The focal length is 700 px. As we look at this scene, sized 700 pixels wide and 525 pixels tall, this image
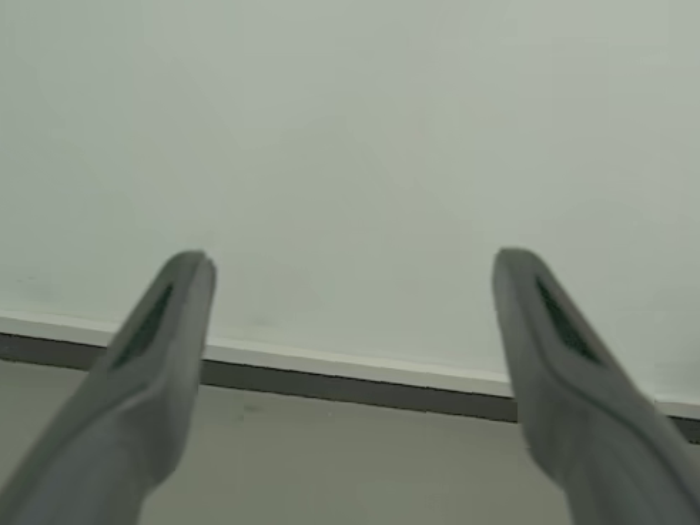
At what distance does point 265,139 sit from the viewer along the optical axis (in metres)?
0.674

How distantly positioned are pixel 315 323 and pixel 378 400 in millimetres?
134

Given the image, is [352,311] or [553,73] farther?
[352,311]

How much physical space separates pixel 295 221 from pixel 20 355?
35.5cm

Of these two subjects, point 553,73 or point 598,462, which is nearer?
point 598,462

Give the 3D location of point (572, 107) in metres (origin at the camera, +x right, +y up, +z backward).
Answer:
(0.217, 0.151, -0.672)

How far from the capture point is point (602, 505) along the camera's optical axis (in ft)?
0.246

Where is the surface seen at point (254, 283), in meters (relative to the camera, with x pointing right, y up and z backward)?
(-0.104, -0.023, -0.761)

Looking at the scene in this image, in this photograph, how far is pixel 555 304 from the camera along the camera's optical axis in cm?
9.4

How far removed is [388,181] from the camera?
70.5cm

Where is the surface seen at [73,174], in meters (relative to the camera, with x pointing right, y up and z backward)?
(-0.276, 0.087, -0.684)

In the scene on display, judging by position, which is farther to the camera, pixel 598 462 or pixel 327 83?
pixel 327 83

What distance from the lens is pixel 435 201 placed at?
2.362ft

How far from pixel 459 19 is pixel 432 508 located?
0.497m

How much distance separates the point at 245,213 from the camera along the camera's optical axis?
0.717 m

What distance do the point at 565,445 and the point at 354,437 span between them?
75.0 centimetres

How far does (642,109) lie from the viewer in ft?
2.216

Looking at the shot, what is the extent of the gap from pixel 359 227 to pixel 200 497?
0.315 metres

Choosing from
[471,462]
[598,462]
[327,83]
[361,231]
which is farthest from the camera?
[471,462]

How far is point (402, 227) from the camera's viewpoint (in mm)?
733

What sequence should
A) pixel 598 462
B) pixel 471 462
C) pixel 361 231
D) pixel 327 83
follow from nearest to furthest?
pixel 598 462 < pixel 327 83 < pixel 361 231 < pixel 471 462

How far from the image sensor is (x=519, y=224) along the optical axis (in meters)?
0.738

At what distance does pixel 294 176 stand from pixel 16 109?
0.898 ft
